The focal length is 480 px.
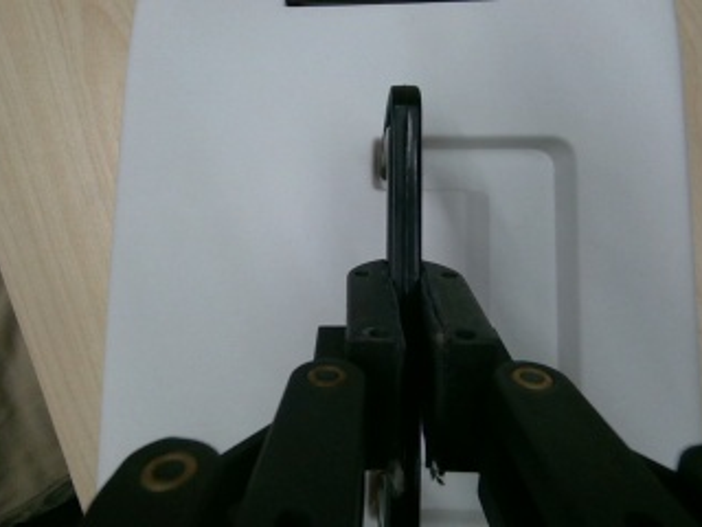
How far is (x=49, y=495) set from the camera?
0.948ft

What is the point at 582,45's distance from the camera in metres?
0.142

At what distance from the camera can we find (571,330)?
13.5cm

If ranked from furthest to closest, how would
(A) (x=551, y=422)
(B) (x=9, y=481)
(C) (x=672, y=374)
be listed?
(B) (x=9, y=481), (C) (x=672, y=374), (A) (x=551, y=422)

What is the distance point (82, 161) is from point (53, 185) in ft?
0.047

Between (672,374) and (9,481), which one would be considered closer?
(672,374)

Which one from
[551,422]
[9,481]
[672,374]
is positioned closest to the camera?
[551,422]

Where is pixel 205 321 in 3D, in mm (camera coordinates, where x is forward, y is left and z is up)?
(146, 45, -18)

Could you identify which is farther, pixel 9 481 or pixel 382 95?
pixel 9 481

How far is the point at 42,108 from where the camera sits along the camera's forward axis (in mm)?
185

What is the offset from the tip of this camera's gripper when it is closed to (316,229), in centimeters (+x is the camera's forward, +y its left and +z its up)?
(2.2, 1.9, 1.8)

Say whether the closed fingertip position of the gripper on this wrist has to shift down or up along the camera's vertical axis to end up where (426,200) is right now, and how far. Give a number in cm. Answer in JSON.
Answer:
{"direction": "up", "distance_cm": 2.6}

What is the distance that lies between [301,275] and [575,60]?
0.340ft

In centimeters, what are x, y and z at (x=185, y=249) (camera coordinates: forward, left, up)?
(14.7, 5.1, 0.4)

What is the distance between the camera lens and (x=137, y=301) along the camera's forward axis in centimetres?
14.8

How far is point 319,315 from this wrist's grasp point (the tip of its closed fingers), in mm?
27

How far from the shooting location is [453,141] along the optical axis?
143 mm

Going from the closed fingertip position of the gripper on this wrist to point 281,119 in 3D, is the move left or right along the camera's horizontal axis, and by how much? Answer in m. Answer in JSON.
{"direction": "left", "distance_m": 0.029}

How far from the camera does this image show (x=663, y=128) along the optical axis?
13.8cm

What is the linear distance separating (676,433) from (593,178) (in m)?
0.071

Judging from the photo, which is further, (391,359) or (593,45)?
(593,45)

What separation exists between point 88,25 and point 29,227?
0.272ft

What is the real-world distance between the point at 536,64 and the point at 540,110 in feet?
0.047

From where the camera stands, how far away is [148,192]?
0.149 metres

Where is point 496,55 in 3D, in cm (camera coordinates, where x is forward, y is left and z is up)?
(14.4, -4.4, 6.3)

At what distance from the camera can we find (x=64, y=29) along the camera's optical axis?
18.8cm

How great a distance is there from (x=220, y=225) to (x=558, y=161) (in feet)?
0.339
